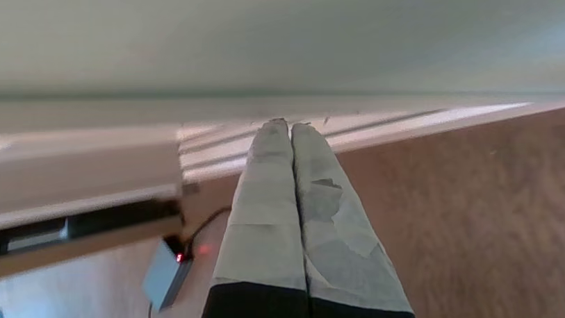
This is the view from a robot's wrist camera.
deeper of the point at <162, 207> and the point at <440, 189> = the point at <162, 207>
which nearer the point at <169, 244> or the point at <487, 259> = the point at <487, 259>
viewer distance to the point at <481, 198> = 76.7 cm
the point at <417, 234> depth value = 83.8 cm
